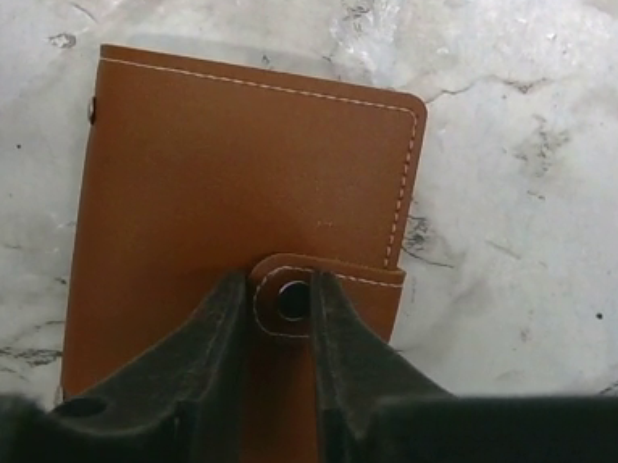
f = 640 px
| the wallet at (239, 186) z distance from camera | 0.145 m |
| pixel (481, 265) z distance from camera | 0.177 m |
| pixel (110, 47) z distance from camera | 0.139 m |
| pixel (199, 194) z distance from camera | 0.145 m |
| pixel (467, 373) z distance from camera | 0.184 m |
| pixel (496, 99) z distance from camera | 0.166 m |
